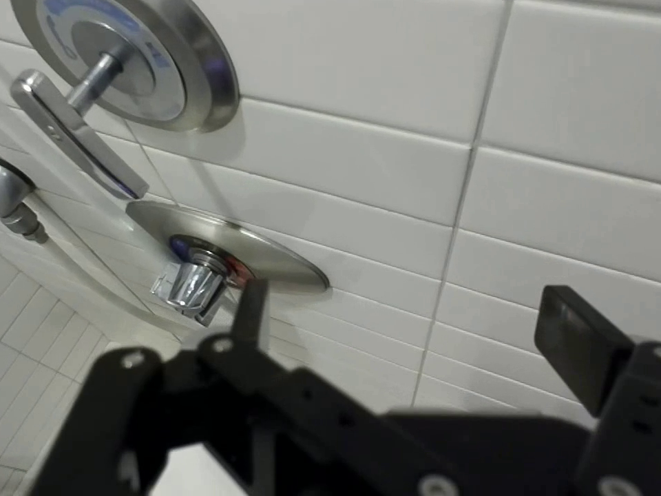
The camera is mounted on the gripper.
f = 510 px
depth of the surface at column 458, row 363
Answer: The distance between the lens and the surface at column 458, row 363 is 48.3 cm.
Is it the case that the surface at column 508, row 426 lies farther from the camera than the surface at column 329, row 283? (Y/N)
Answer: N
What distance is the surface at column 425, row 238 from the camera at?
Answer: The image puts the surface at column 425, row 238 at a depth of 32.3 cm.
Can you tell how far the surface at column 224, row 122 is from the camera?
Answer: The distance from the camera to the surface at column 224, row 122 is 29.1 cm.
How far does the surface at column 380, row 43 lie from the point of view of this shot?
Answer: The range from the camera to the surface at column 380, row 43 is 21.6 cm.
